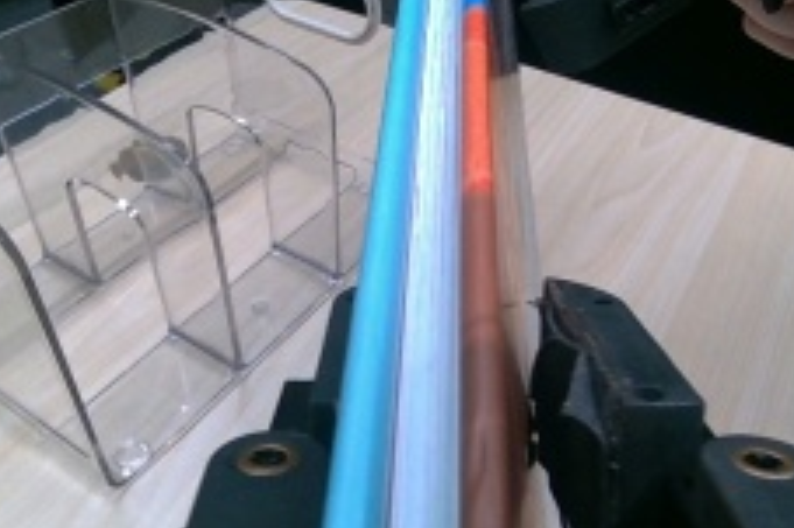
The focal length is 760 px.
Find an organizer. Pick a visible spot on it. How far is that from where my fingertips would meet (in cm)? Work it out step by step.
Where the fingertips would meet: at (470, 354), depth ≈ 11.4 cm
Organizer: at (64, 274), depth ≈ 40.7 cm
Ahead = object depth − fingertip depth = 40.7 − 11.4 = 29.3 cm
Right of the fingertips ≈ -19.3 cm
Down from the fingertips ≈ -2.4 cm
Straight-line distance = √(ahead² + right² + down²) = √(29.3² + (-19.3)² + (-2.4)²) = 35.2 cm
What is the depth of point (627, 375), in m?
0.08
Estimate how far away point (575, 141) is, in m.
0.52
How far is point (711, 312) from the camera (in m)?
0.41
